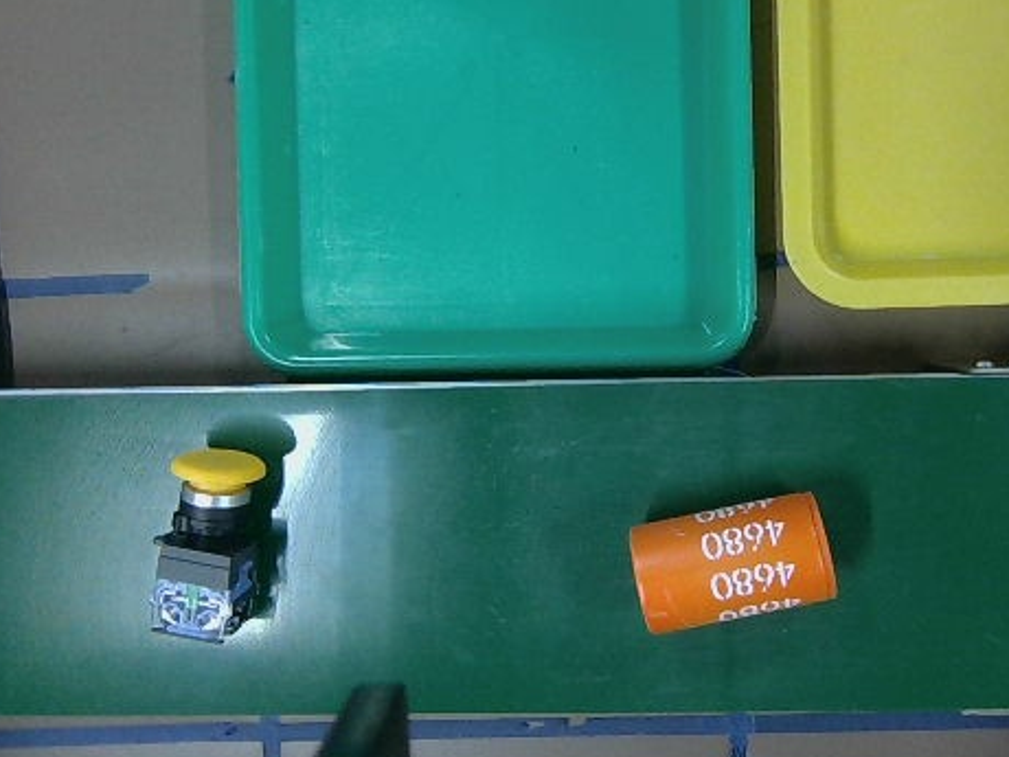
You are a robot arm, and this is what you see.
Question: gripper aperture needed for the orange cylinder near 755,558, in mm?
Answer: Somewhere near 46 millimetres.

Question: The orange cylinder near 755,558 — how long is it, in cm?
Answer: close to 8.3 centimetres

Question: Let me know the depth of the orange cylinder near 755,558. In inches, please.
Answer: About 17.0 inches from the camera.

